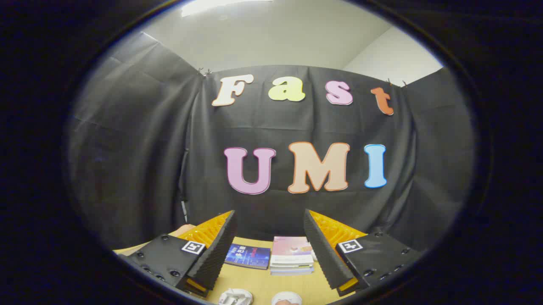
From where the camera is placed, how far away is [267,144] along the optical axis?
2.718 ft

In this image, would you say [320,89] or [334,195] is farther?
[320,89]

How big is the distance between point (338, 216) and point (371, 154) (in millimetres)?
502

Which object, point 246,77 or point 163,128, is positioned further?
point 246,77

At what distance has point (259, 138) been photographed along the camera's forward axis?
83.8 cm

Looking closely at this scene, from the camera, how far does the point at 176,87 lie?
2.357ft

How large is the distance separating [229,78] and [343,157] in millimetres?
1098

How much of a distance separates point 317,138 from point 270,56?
1455 millimetres

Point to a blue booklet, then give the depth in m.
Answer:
(248, 256), 0.444 m

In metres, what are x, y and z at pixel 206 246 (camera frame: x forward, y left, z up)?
(0.068, 0.047, -0.069)

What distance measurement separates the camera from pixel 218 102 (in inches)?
35.10

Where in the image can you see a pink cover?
(292, 250)

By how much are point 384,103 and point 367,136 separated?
43.0cm

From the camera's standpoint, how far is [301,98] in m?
0.84

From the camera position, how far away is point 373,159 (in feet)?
2.45

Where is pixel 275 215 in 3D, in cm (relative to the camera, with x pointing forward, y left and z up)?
(77.8, -0.4, -39.9)

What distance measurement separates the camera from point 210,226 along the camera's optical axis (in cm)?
10.0

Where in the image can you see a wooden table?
[258, 284]

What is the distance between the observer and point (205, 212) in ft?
2.63

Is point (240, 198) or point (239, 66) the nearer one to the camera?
point (240, 198)
